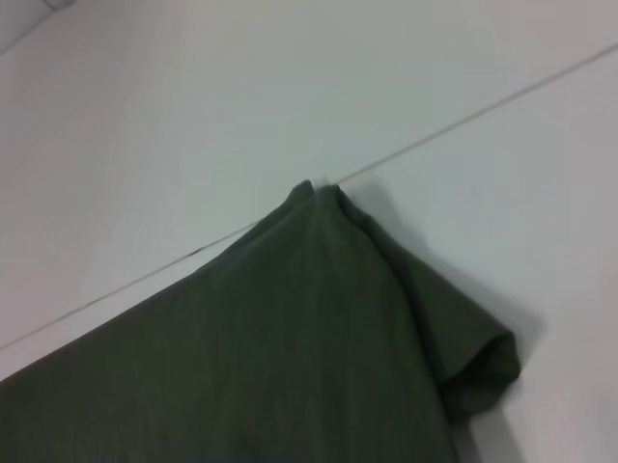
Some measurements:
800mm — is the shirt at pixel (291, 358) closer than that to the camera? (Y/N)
Y

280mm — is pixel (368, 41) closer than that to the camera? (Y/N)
N

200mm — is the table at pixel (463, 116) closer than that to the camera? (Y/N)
N

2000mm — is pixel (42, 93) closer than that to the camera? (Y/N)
Y

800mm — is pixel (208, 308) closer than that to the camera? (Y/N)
Y

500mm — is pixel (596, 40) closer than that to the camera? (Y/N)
Y

